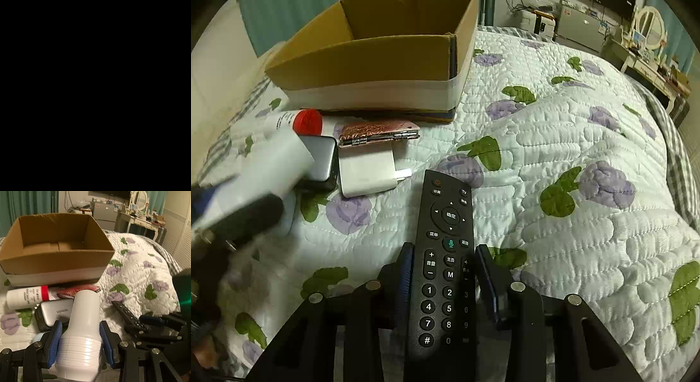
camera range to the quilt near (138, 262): 11.5 inches
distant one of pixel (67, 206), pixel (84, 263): Pixel (67, 206)
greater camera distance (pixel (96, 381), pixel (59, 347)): Pixel (96, 381)
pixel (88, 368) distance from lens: 2.6 inches
